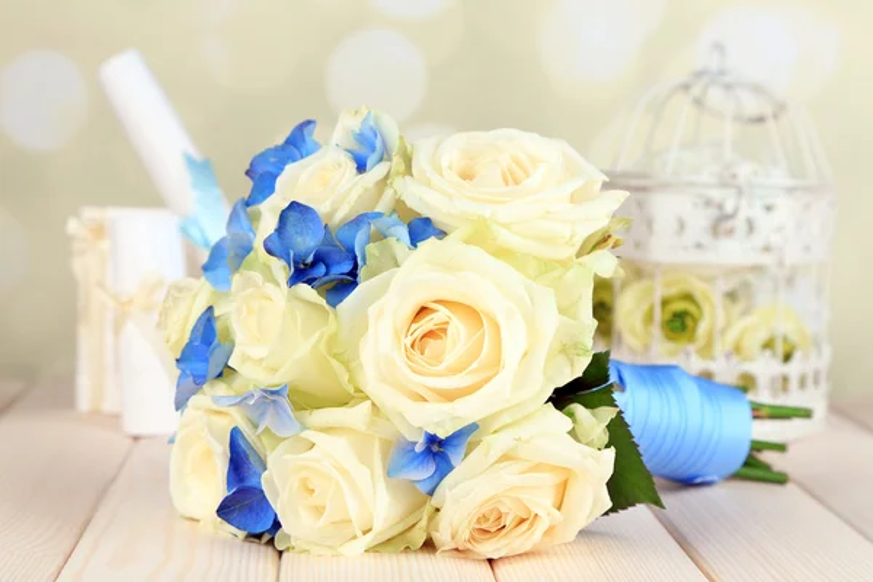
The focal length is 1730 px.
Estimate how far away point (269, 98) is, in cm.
116.3
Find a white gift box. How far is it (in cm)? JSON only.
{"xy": [125, 313], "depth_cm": 99.0}
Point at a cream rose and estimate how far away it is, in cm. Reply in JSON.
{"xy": [460, 339], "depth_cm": 69.5}
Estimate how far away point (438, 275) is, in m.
0.697
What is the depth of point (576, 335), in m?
0.714
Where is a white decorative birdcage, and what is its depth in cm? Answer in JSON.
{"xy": [728, 242], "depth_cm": 96.0}
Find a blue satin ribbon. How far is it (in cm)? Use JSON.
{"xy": [684, 422], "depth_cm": 81.8}
